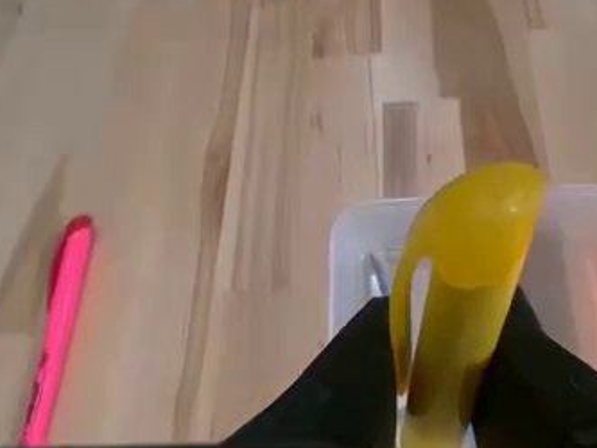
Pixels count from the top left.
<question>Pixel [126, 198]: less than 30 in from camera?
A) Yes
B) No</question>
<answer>A</answer>
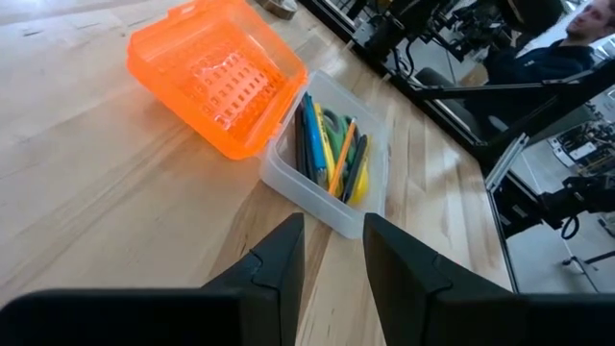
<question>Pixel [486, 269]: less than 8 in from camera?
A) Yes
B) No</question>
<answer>B</answer>
